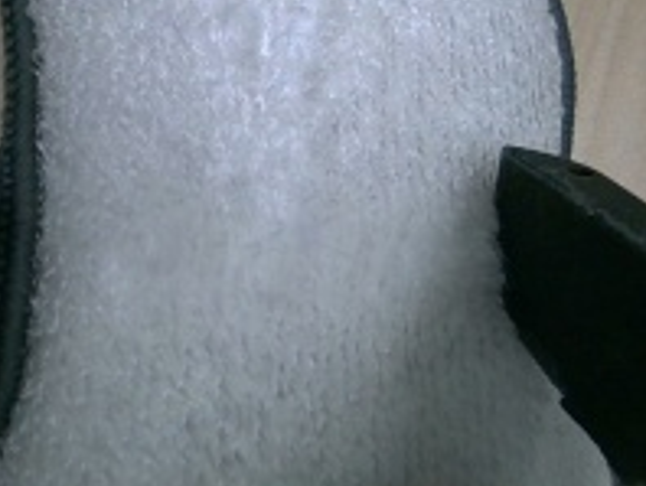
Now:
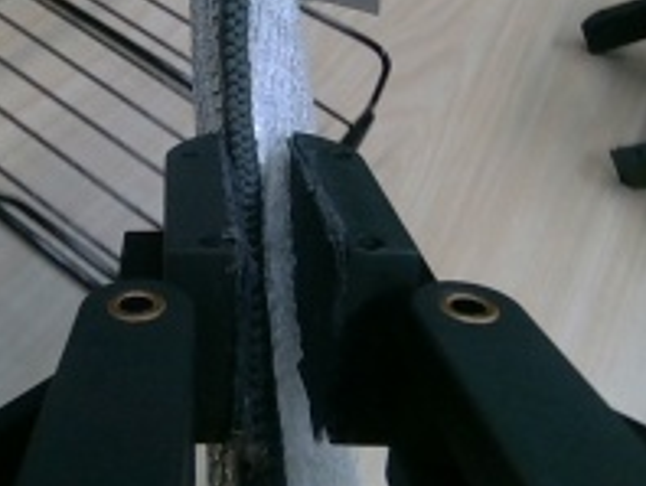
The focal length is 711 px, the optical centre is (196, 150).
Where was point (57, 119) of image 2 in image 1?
out of view
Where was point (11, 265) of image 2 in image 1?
out of view
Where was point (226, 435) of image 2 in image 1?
on the gripper
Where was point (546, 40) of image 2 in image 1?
out of view
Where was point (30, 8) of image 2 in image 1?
out of view
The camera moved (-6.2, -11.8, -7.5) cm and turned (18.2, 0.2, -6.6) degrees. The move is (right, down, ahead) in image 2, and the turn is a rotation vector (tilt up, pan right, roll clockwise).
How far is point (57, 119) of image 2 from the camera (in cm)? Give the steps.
Same point in image 1: out of view, so can't triangulate
Depth by eye ≈ 29.7 cm
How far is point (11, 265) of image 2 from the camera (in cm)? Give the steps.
Same point in image 1: out of view, so can't triangulate
Depth by eye ≈ 25.1 cm
